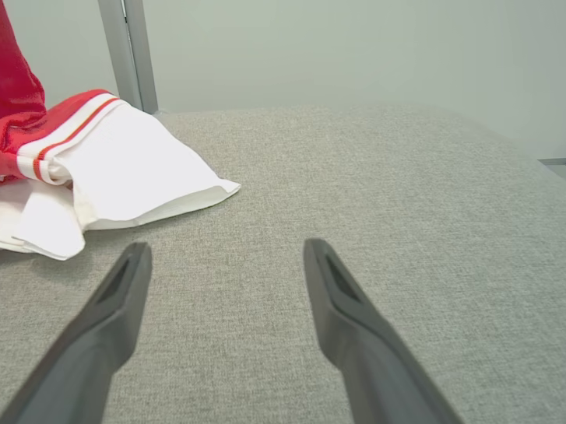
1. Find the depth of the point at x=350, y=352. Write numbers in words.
Eight centimetres.
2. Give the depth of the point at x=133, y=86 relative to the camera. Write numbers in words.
Sixty-six centimetres.
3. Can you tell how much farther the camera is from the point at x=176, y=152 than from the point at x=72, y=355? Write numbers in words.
Twenty centimetres.
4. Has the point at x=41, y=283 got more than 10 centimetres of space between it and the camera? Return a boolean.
True
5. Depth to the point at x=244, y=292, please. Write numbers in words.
Twenty centimetres.
